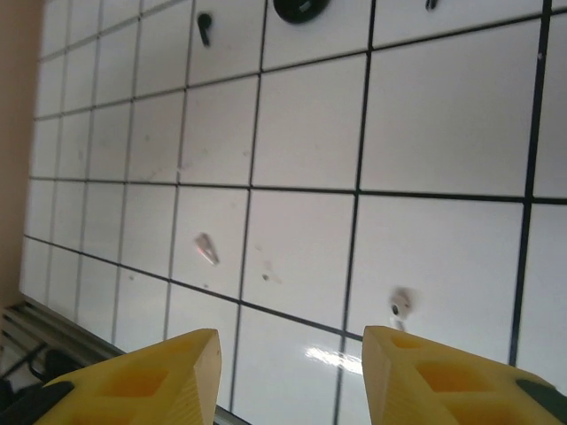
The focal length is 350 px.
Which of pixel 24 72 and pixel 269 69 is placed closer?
pixel 269 69

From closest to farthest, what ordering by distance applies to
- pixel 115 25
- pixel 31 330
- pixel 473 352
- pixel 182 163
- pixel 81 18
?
1. pixel 473 352
2. pixel 182 163
3. pixel 115 25
4. pixel 81 18
5. pixel 31 330

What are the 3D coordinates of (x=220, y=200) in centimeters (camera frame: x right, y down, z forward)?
(-5.8, -1.5, 32.4)

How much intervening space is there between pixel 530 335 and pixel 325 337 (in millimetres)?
126

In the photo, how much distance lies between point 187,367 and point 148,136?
0.374m

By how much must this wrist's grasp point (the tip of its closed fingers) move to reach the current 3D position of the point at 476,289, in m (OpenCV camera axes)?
(0.109, 0.008, 0.107)

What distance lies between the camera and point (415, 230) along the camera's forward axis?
22.1 centimetres

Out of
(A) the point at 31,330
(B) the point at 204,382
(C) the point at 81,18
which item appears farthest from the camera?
(A) the point at 31,330

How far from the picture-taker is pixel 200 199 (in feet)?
1.115

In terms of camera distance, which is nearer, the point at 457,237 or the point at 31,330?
the point at 457,237

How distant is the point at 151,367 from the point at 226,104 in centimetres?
28.9

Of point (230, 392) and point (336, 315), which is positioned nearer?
point (336, 315)

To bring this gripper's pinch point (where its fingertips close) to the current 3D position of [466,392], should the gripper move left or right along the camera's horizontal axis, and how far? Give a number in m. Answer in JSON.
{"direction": "right", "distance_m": 0.029}

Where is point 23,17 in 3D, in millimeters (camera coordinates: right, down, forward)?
(-473, -363, 633)

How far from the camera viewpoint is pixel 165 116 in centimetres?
37.9

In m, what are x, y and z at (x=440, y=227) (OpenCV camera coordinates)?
(0.096, 0.007, 0.212)

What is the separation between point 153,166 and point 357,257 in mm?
257

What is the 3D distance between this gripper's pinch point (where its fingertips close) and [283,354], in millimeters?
198

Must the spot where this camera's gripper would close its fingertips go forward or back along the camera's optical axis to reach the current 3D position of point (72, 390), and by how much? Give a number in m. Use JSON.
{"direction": "back", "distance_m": 0.032}

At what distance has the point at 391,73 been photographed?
23.4cm

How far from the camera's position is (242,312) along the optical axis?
303mm

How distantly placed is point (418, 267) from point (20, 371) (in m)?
0.671

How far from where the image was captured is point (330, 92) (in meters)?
0.261

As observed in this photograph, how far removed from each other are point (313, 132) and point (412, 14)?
101 millimetres

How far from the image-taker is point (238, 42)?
12.55 inches

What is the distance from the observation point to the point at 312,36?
0.894 feet

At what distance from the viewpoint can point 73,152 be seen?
507 mm
